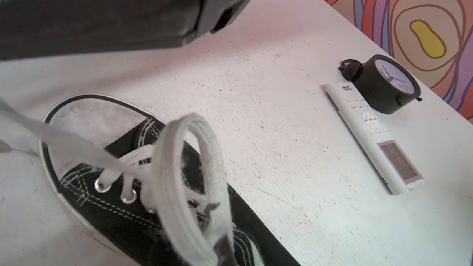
From the viewpoint of this photo, the black clock near [385, 86] is 29.0 centimetres away.
The black clock near [385, 86] is positioned to the gripper's right.
The white remote near [373, 138] lies to the gripper's right.
For the fingertips to be even with the white remote near [373, 138], the arm must advance 15.2 centimetres.
